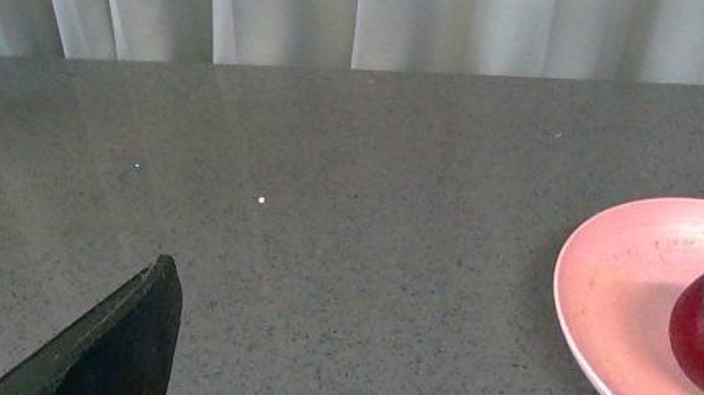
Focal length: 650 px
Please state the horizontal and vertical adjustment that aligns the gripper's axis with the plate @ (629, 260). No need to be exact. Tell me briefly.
It's 170 mm right and 228 mm down.

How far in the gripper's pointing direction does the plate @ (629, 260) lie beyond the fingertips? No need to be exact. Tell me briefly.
278 mm.

